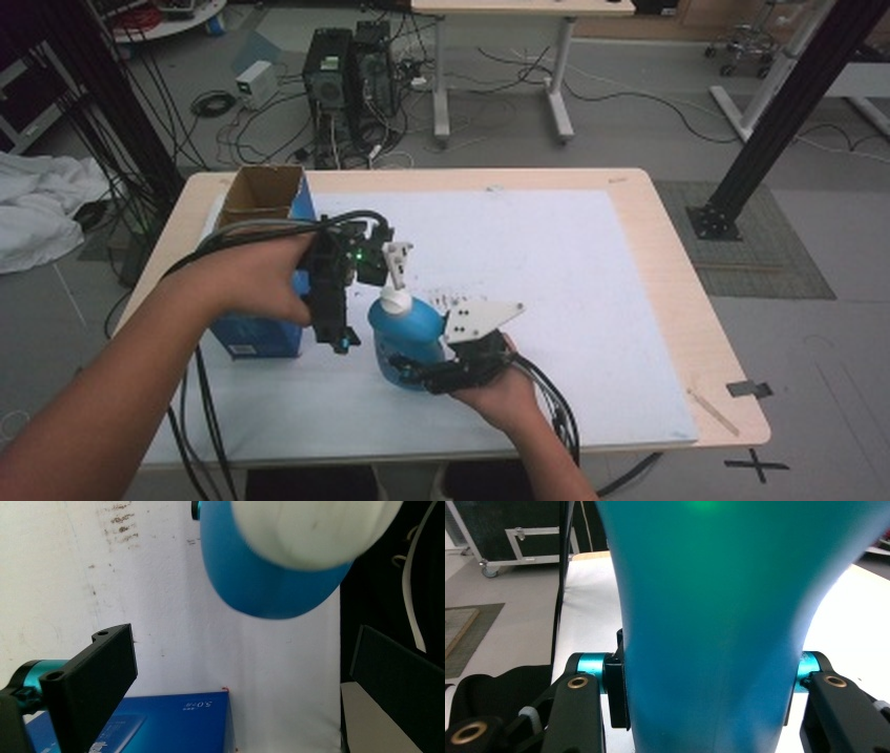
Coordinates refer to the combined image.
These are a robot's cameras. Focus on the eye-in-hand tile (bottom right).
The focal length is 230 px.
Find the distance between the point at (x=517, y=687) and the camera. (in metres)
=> about 0.319 meters
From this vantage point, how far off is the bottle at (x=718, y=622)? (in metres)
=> about 0.051 meters
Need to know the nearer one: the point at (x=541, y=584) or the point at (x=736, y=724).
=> the point at (x=736, y=724)
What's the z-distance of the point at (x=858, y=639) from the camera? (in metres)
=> about 0.272 meters
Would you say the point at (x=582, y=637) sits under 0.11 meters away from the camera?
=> no
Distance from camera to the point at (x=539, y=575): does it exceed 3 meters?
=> no
